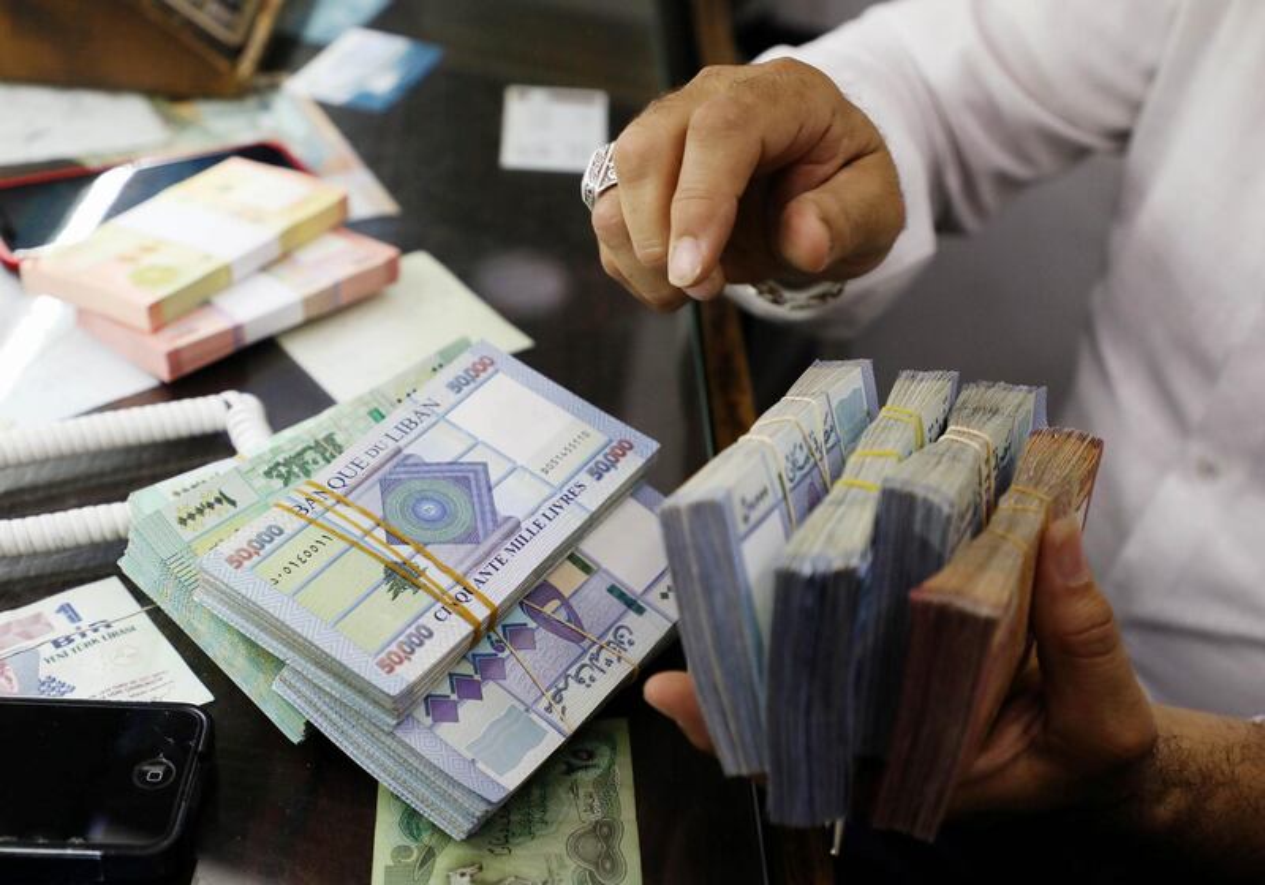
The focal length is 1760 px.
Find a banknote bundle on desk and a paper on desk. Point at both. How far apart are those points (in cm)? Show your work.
Banknote bundle on desk: pixel (424, 576), depth ≈ 60.4 cm
Paper on desk: pixel (283, 128), depth ≈ 92.6 cm
Gap across the image ≈ 23.9 cm
Depth gap = 92.6 - 60.4 = 32.2 cm
Distance = sqrt(gap across the image^2 + depth gap^2) = sqrt(23.9^2 + 32.2^2) = 40.1 cm
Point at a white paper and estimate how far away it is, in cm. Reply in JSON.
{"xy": [397, 331], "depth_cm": 79.5}
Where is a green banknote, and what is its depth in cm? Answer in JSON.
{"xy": [230, 508], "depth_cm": 63.9}
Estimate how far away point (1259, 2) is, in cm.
82.2
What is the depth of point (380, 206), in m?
0.880
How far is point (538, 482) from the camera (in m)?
0.645
